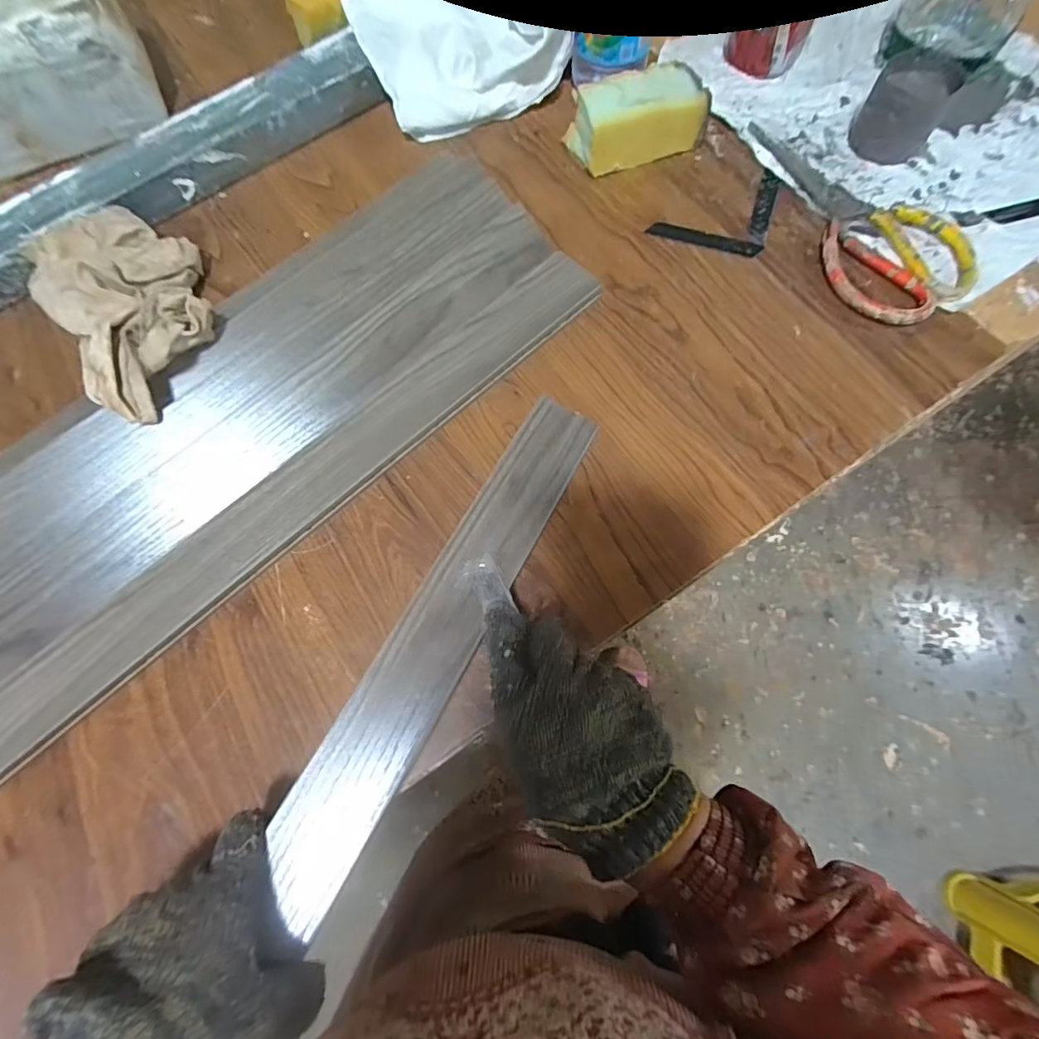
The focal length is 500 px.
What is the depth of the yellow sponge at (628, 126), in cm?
45.8
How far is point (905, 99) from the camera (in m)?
0.421
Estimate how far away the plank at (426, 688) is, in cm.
31.6
